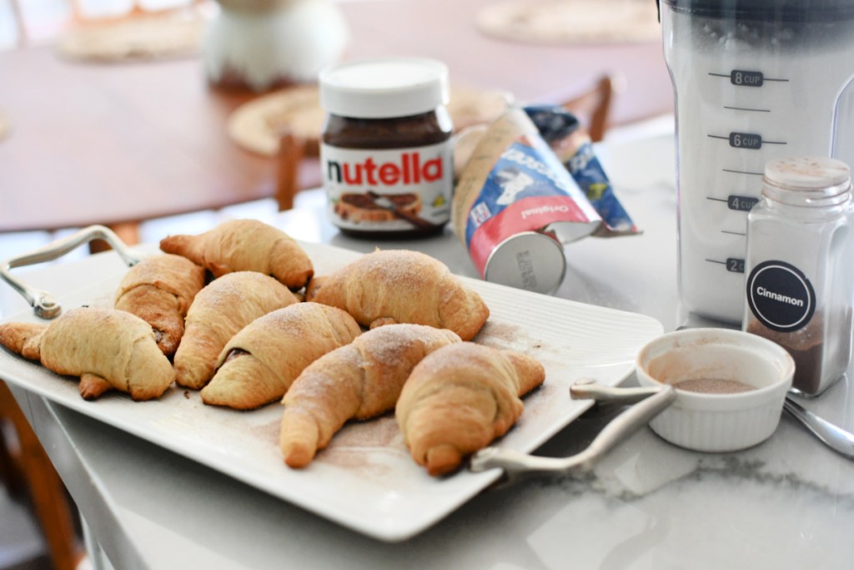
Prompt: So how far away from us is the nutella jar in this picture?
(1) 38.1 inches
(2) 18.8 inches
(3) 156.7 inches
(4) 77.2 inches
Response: (1)

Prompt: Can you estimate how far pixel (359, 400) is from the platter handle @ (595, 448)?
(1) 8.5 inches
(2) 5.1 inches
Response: (2)

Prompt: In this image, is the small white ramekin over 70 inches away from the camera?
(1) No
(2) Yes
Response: (1)

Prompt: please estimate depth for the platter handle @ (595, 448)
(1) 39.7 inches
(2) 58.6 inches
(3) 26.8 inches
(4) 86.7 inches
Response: (3)

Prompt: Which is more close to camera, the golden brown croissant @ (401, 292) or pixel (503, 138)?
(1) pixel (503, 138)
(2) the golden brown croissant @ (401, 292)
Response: (2)

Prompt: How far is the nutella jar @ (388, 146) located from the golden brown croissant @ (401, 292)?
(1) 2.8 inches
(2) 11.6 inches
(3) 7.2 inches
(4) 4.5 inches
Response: (3)

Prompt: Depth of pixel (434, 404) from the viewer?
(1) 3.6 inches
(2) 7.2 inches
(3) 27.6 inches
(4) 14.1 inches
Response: (3)

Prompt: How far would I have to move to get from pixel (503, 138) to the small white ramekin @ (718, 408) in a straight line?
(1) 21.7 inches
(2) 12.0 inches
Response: (2)

